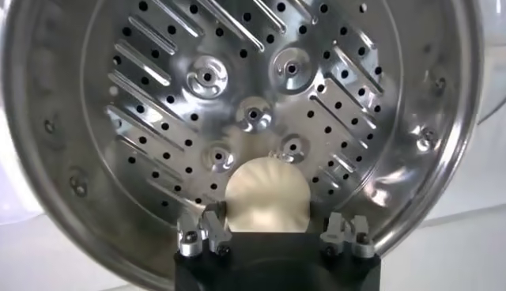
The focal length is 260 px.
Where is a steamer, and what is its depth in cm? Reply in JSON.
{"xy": [379, 119], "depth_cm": 24.9}
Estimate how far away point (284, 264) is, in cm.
13.6
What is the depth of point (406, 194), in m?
0.222
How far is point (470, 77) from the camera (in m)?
0.173
